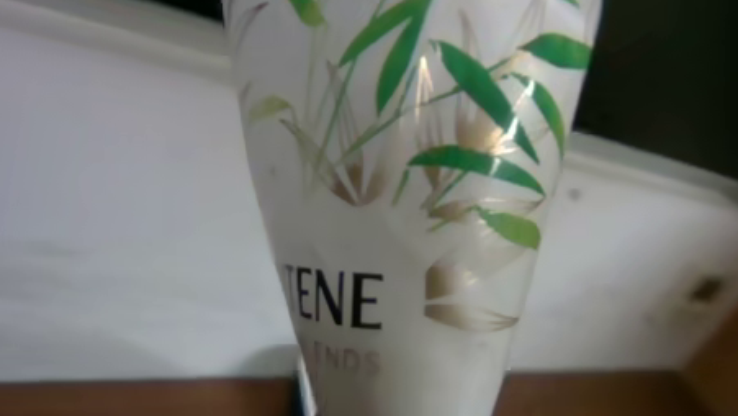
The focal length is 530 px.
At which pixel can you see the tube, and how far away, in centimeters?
(406,171), 6.3 centimeters

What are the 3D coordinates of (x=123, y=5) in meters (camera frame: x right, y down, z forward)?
(-0.183, -0.151, 0.413)

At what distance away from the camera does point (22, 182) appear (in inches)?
17.34

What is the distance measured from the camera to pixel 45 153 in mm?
433

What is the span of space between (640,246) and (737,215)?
0.179 metres

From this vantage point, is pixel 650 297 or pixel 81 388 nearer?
pixel 81 388

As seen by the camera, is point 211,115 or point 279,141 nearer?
point 279,141

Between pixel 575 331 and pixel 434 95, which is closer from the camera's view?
pixel 434 95

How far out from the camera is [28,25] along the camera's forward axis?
0.384 m

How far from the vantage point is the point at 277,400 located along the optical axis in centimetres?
64.2

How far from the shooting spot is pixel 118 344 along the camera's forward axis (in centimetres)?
56.9

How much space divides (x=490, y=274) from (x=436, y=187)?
0.50 inches

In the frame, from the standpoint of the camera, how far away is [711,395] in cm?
96.4

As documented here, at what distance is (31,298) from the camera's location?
50.5cm

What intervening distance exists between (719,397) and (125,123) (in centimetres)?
109.0

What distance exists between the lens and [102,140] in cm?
43.9

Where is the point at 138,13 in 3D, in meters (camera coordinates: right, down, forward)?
(-0.173, -0.146, 0.416)
